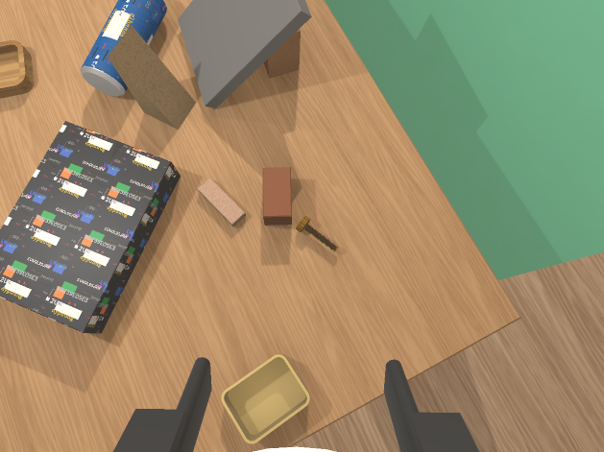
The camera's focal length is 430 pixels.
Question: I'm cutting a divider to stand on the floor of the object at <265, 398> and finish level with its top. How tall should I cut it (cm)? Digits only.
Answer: 3

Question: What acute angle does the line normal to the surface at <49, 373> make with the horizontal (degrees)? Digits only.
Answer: 90

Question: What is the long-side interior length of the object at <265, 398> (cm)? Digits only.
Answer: 7

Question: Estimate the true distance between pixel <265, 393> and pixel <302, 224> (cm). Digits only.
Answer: 18

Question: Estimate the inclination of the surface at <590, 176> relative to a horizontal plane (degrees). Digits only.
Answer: 90

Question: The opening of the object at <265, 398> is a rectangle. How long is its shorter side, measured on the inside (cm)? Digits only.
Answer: 5

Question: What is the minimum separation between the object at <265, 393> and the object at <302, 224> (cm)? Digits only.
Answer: 12

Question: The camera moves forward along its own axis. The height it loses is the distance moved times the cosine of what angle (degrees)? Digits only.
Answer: 14

